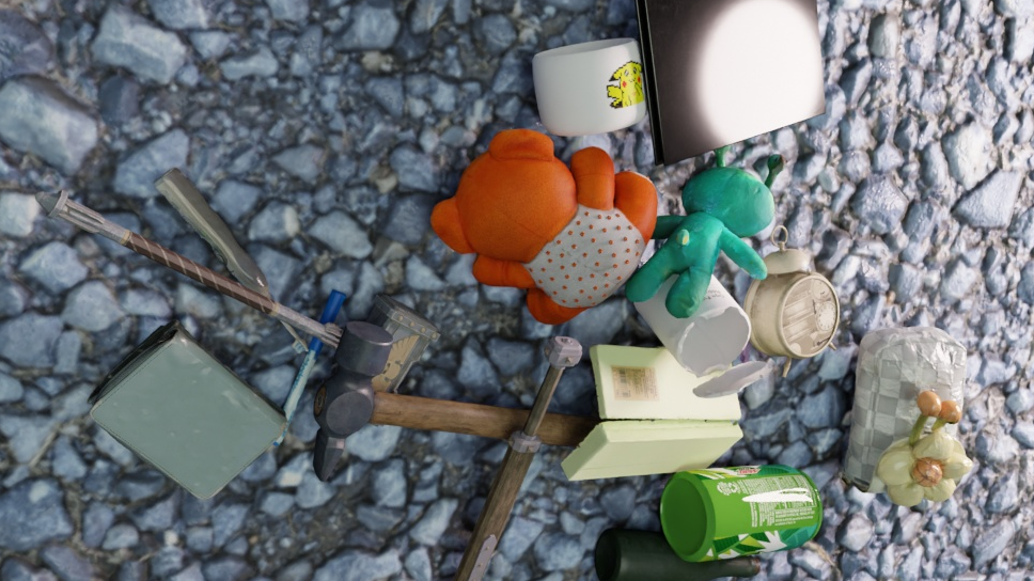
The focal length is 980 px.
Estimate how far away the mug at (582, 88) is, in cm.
83.5
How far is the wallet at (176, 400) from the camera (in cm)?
78.5
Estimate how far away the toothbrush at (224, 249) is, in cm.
79.3
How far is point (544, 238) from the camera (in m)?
0.79
